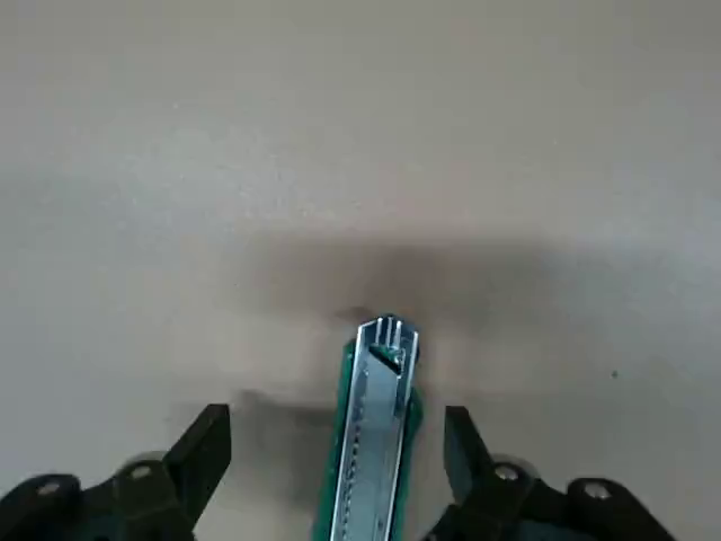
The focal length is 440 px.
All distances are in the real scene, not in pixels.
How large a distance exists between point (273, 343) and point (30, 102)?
0.416 feet

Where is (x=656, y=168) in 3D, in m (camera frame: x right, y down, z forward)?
(0.107, -0.039, 0.158)

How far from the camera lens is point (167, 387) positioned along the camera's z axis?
16.8cm

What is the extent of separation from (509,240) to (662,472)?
0.108 metres

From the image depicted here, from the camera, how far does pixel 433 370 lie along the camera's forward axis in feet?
0.542

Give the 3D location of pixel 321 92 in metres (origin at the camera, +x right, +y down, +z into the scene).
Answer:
(-0.015, -0.067, 0.158)

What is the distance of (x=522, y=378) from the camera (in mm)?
165

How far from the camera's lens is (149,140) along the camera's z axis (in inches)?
6.34

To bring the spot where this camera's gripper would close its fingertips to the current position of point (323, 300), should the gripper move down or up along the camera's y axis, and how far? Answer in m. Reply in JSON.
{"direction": "up", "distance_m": 0.042}

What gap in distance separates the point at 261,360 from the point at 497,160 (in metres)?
0.115

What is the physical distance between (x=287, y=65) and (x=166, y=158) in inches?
2.22

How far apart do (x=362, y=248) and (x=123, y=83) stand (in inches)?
4.21

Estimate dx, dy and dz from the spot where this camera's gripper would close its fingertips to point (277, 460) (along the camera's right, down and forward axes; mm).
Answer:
(-25, 21, 13)

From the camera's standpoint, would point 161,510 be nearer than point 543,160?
Yes

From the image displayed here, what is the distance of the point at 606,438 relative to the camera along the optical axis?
0.166 m

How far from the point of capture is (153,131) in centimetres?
16.1

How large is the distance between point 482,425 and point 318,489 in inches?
2.70

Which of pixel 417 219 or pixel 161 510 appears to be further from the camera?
pixel 417 219

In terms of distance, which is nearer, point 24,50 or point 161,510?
point 161,510

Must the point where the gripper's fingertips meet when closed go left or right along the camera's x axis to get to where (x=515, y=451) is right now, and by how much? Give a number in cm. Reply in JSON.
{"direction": "right", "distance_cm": 6.7}

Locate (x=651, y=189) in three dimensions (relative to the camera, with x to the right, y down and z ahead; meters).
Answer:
(0.106, -0.032, 0.158)

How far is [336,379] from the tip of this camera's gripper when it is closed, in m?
0.016

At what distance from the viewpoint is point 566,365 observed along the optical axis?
0.164 m

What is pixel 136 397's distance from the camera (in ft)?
0.552

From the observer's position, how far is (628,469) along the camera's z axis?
0.546 ft
